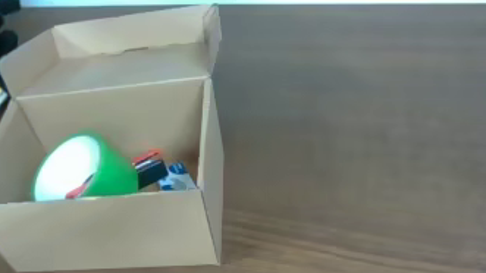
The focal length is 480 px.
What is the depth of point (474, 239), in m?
0.39
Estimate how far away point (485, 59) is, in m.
0.53
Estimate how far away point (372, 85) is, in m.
0.54
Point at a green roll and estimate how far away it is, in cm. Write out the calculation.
Pixel: (82, 162)
Edge pixels: (39, 169), (130, 161)
Span in pixels = sqrt((130 - 39)^2 + (169 - 161)^2) = 91 px
Real span ≈ 8.3 cm
Distance = focal length * real span / span in pixels = 480 * 8.3 / 91 = 43.8 cm
